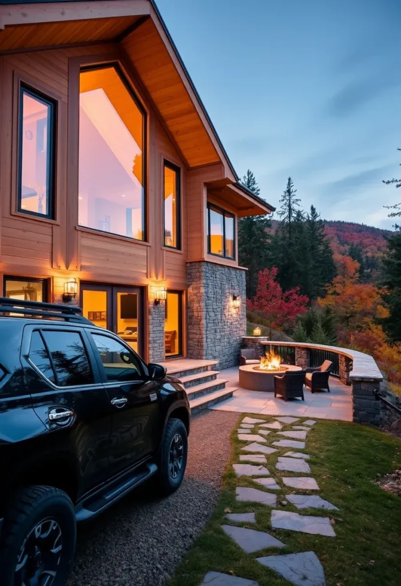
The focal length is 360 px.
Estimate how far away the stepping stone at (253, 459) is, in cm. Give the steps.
Endpoints: (239, 458), (266, 459)
Actual size ≈ 38.1 cm
Size in pixels = √((266 − 239)² + (459 − 458)²) = 27 px
Distance from the camera = focal length × actual size ÷ size in pixels = 360 × 38.1 ÷ 27 = 508.0 cm
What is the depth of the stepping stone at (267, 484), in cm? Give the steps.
Endpoints: (253, 479), (280, 488)
Actual size ≈ 34.0 cm
Size in pixels = √((280 − 253)² + (488 − 479)²) = 28 px
Distance from the camera = focal length × actual size ÷ size in pixels = 360 × 34.0 ÷ 28 = 437.1 cm
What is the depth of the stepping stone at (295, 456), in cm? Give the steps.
Endpoints: (284, 453), (309, 456)
Actual size ≈ 36.2 cm
Size in pixels = √((309 − 284)² + (456 − 453)²) = 25 px
Distance from the camera = focal length × actual size ÷ size in pixels = 360 × 36.2 ÷ 25 = 521.3 cm
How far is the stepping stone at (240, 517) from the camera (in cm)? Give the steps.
Endpoints: (225, 517), (255, 517)
Actual size ≈ 27.7 cm
Size in pixels = 255 − 225 = 30 px
Distance from the camera = focal length × actual size ÷ size in pixels = 360 × 27.7 ÷ 30 = 332.4 cm
